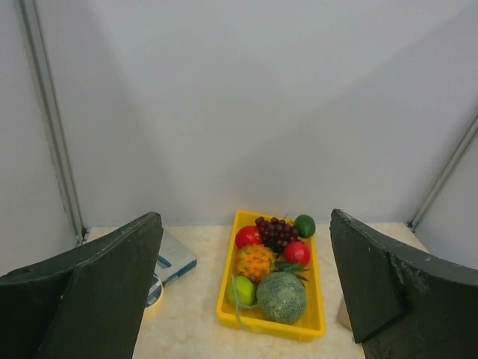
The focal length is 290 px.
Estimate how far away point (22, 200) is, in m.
0.583
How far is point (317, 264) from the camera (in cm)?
80.0
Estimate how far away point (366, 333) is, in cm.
10.3
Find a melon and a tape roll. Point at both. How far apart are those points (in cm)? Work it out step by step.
Melon: pixel (281, 292), depth ≈ 64.2 cm
Tape roll: pixel (157, 289), depth ≈ 69.5 cm
Gap in the image plane ≈ 29.0 cm
Depth gap = 69.5 − 64.2 = 5.3 cm
Straight-line distance = √(gap in the image plane² + depth gap²) = √(29.0² + 5.3²) = 29.5 cm
